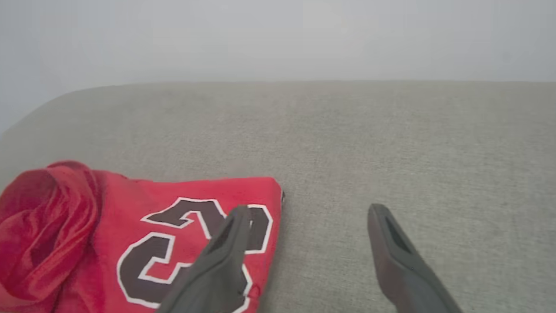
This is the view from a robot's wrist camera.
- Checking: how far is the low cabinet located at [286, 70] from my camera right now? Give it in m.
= Not found.
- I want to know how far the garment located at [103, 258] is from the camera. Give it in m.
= 0.188
